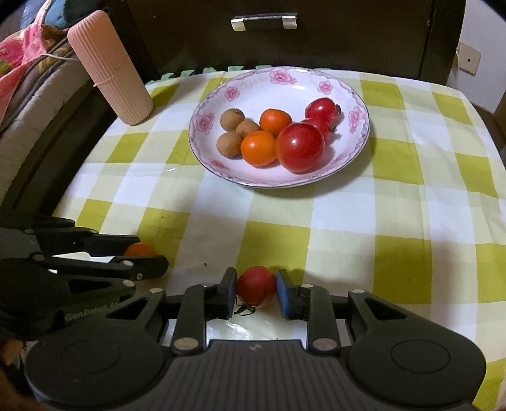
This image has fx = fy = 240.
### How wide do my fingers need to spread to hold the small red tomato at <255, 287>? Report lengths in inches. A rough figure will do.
roughly 1in

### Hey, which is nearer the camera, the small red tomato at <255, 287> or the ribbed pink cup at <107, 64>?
the small red tomato

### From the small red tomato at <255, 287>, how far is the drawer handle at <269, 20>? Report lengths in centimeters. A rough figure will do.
roughly 31cm

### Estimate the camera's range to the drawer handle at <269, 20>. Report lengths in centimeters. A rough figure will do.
roughly 23cm

